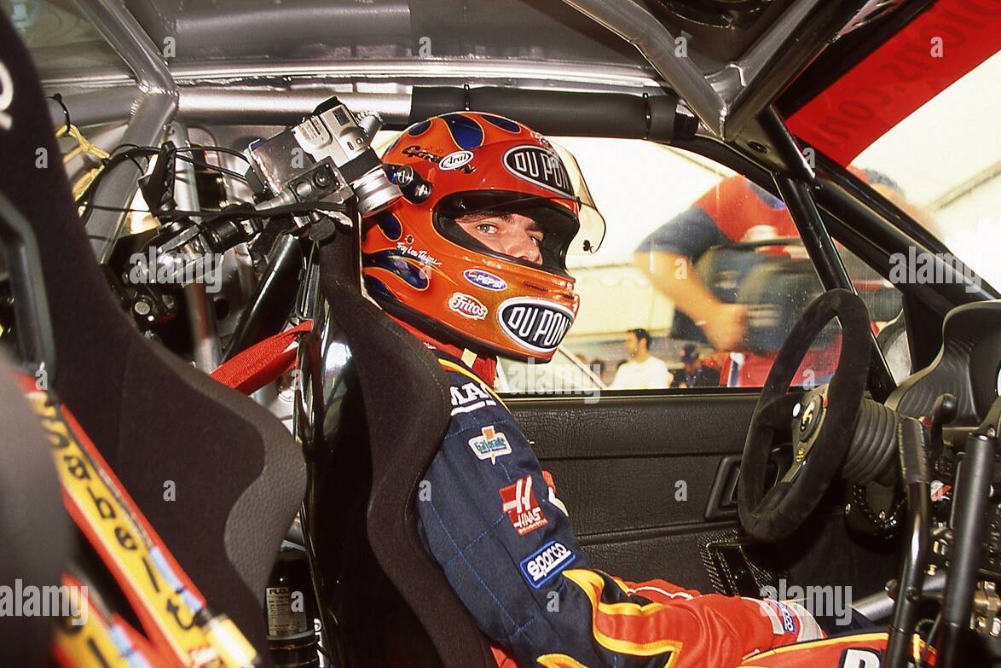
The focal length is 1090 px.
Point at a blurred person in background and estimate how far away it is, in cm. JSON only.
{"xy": [743, 277], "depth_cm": 235.4}
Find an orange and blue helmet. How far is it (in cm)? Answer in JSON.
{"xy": [461, 262], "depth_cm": 133.9}
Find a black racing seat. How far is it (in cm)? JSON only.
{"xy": [416, 606], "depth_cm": 109.5}
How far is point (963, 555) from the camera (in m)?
1.069
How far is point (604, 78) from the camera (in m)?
1.859
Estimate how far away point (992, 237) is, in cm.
260.2
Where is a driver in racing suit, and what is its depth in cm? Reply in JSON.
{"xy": [490, 467], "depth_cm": 117.6}
